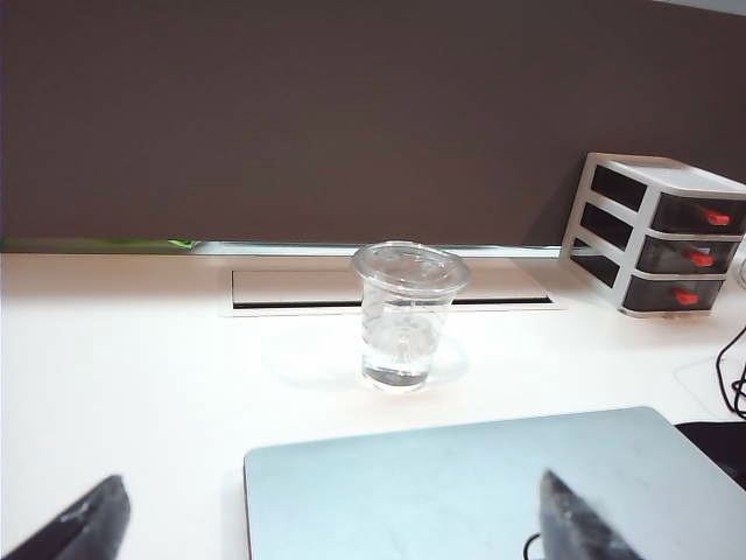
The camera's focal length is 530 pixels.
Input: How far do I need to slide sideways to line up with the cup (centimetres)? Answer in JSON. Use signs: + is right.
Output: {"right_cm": 2.9}
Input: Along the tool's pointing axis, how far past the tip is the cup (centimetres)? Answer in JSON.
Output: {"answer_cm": 28.6}
